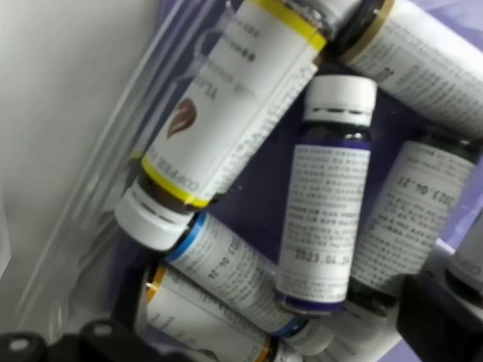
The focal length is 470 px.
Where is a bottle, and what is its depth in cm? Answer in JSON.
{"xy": [331, 155], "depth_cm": 14.5}
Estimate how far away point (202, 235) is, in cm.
16.2
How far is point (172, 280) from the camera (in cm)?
17.5
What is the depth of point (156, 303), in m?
0.173
